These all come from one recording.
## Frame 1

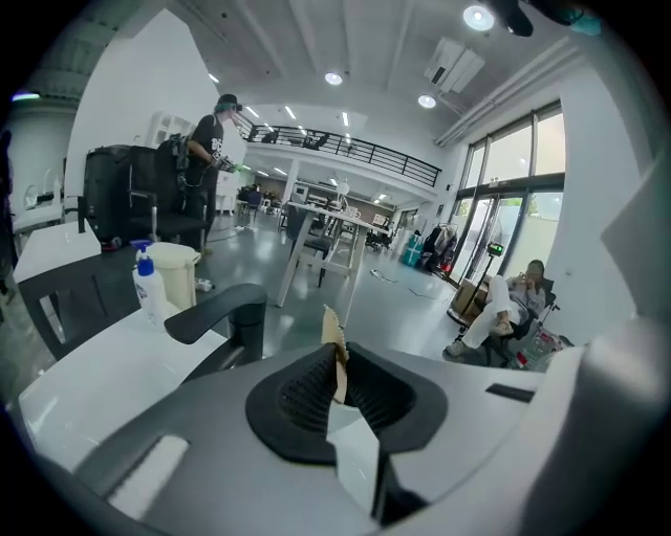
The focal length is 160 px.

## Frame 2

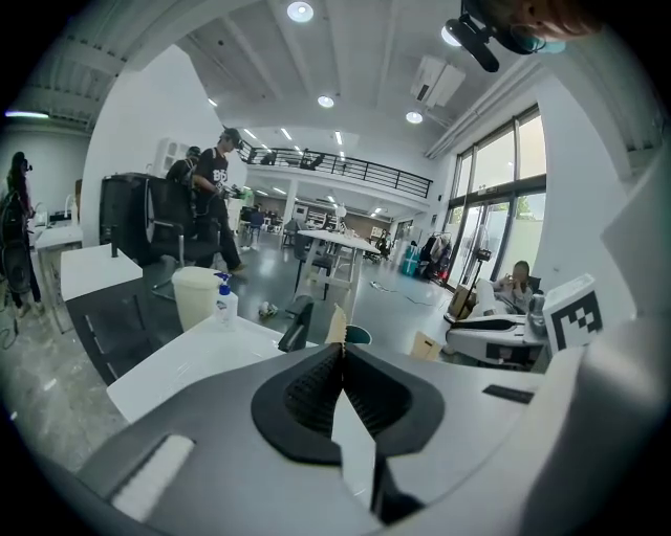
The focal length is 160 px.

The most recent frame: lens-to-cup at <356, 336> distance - 0.36m
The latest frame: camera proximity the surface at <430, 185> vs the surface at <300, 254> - the surface at <300, 254>
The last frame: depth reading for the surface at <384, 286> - 2.84m
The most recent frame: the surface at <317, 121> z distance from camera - 4.71m
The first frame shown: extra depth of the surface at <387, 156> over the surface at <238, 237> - 2.44m
